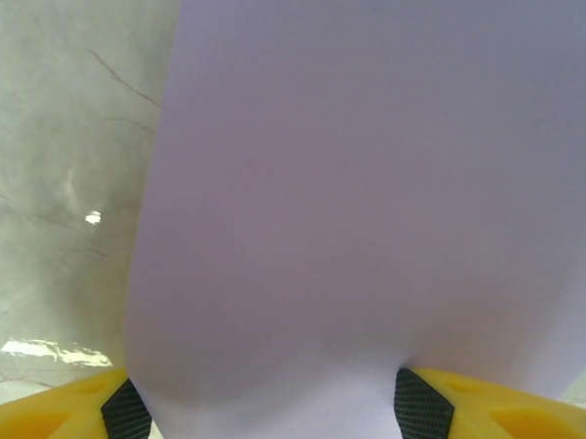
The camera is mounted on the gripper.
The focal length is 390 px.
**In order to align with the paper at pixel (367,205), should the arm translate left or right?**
right

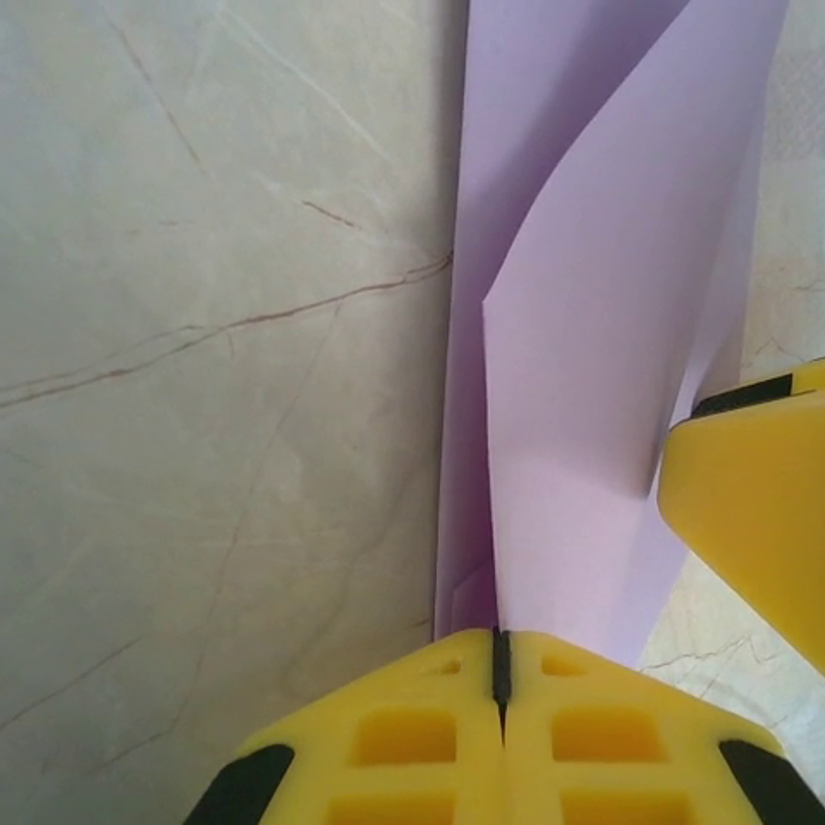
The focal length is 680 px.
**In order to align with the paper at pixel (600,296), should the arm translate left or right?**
right

